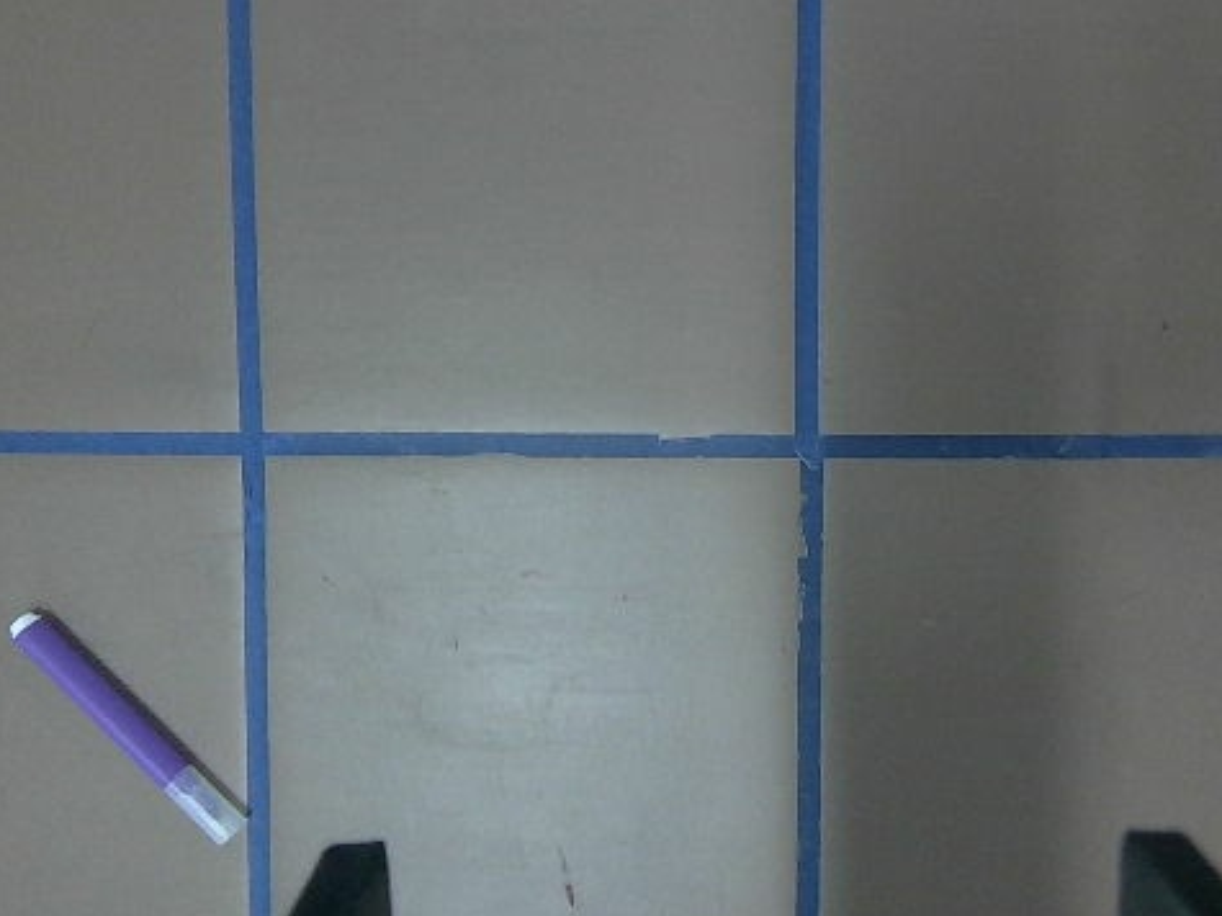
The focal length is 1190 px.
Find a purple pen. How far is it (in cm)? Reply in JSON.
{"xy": [63, 659], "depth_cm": 52.7}
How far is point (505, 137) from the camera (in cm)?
50.2
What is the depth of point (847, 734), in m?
0.507
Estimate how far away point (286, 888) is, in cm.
53.0
